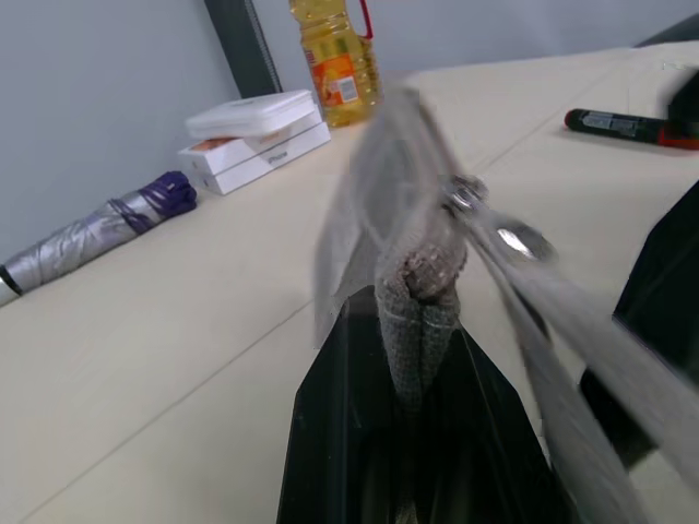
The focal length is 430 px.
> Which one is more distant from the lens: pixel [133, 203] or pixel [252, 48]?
pixel [252, 48]
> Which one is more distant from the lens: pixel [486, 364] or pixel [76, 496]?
pixel [76, 496]
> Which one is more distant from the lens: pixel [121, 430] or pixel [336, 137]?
pixel [336, 137]
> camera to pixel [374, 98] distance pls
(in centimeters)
64.1
